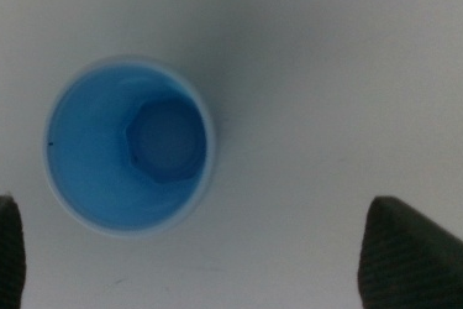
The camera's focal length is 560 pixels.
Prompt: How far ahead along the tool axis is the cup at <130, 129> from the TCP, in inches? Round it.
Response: 7

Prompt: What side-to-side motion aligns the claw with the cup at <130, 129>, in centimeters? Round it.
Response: 2 to the left

